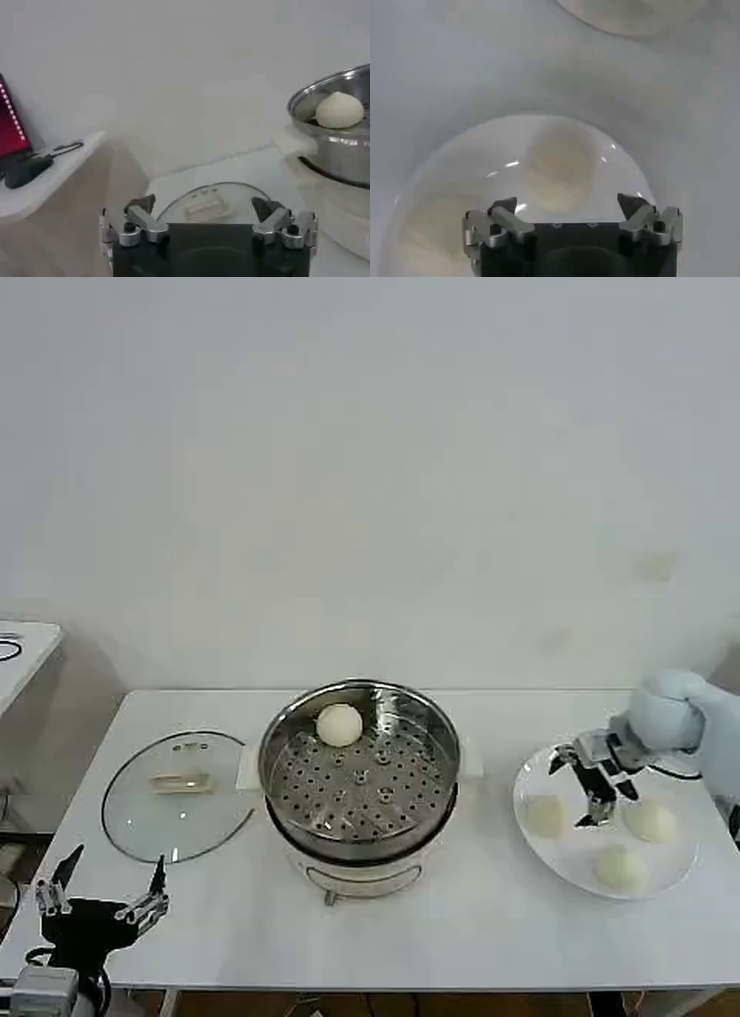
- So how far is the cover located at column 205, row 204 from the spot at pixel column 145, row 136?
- about 346 mm
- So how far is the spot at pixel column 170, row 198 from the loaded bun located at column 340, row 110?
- about 463 mm
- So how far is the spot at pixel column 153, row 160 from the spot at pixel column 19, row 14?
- about 564 mm
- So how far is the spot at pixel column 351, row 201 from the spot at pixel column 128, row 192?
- about 715 mm
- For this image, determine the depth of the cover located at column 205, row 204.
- about 533 mm
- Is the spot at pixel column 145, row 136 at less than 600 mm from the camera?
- no
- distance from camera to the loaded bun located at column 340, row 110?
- about 420 mm
